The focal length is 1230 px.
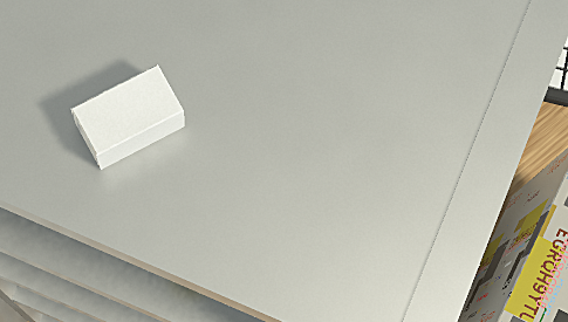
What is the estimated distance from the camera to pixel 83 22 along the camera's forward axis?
1.382 feet

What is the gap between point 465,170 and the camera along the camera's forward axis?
1.369ft

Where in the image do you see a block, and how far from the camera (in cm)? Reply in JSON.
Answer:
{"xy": [129, 116], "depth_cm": 39.4}

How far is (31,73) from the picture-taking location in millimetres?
416

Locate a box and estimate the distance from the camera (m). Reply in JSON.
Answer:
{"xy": [547, 273], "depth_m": 0.815}

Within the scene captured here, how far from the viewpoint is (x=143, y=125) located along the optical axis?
1.292ft

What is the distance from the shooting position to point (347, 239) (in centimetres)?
40.9

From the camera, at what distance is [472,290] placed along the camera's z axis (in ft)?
3.219
